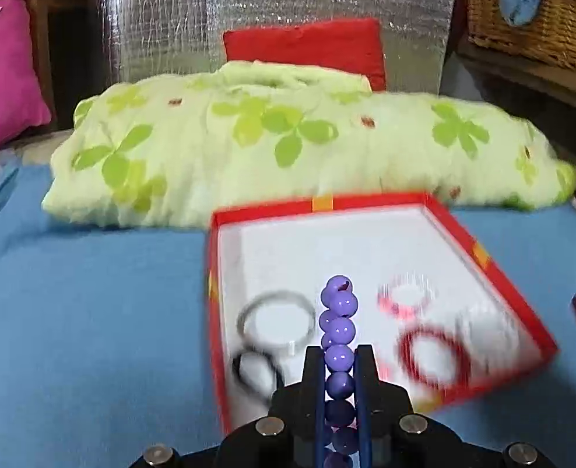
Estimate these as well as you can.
The camera sees pixel (250, 246) at a depth of 383 mm.
The direct distance between pixel (413, 159) and pixel (316, 109) works out to 133 mm.
The picture puts pixel (242, 123) at a depth of 404 mm.
The depth at pixel (316, 109) is 421 mm.
The straight-line distance between pixel (250, 246) and pixel (242, 123) is 144 mm.
The depth at pixel (455, 331) is 275 mm.
From the camera's viewpoint, the closer of pixel (104, 449) and pixel (413, 159) is pixel (104, 449).
Along the camera's viewing axis, pixel (112, 268) is 366 mm out.
